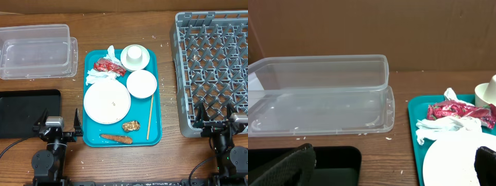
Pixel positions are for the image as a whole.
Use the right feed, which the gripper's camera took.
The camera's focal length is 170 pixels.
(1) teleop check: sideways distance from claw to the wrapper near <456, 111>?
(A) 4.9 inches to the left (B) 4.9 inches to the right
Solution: B
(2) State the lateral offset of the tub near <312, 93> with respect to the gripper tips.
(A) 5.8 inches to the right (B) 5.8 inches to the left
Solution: B
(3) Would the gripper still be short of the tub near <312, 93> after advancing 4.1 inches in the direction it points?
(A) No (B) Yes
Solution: B
